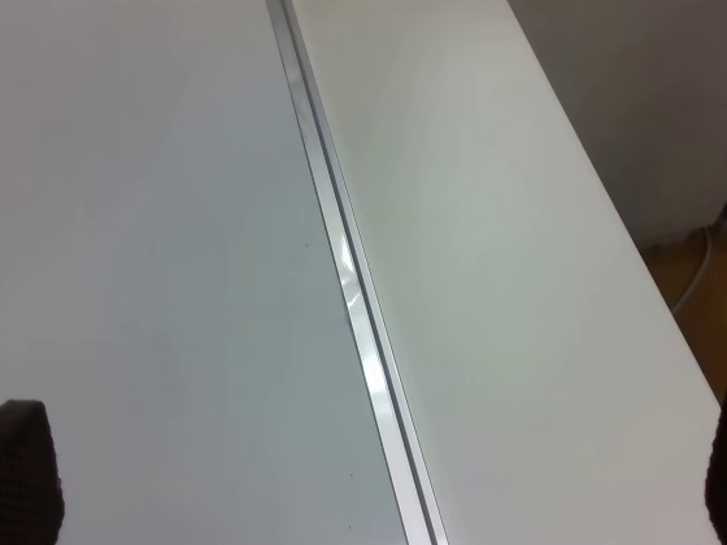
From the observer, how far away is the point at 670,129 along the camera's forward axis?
102.5 centimetres

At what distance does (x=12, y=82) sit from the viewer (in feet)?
1.673

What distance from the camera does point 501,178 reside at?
473 millimetres

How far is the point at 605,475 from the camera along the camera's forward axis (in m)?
0.365

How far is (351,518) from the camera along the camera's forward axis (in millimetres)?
349

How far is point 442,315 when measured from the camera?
414 millimetres

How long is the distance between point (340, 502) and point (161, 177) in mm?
223

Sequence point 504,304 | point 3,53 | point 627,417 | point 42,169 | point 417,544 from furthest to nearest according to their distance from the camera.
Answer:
point 3,53
point 42,169
point 504,304
point 627,417
point 417,544

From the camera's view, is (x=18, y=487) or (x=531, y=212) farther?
(x=531, y=212)

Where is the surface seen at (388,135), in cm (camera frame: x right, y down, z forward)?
(1.6, -8.5, 49.1)

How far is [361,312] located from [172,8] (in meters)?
0.285

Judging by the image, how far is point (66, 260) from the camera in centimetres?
42.9

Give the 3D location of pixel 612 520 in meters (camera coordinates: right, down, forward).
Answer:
(0.110, 0.110, 0.352)

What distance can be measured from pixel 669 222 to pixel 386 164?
2.914ft

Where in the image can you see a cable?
[708, 252]

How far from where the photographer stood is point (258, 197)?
45.9 cm

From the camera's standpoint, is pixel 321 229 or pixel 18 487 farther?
pixel 321 229

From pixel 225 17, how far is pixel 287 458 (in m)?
0.331
